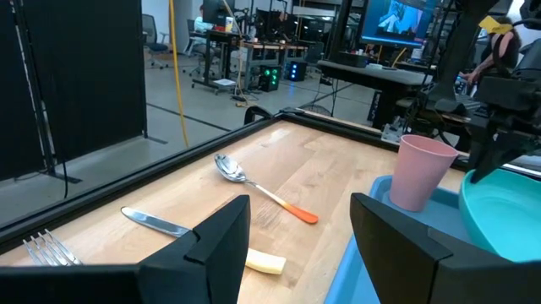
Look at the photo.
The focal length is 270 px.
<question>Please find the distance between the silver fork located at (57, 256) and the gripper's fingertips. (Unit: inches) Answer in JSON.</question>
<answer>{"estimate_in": 10.6}</answer>
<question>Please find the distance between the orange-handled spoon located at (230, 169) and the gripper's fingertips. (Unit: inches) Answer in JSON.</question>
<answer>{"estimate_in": 13.7}</answer>
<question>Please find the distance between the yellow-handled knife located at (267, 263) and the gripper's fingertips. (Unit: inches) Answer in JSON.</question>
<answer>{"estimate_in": 8.1}</answer>
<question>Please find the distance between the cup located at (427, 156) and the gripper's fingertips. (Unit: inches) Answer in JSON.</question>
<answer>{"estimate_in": 14.1}</answer>
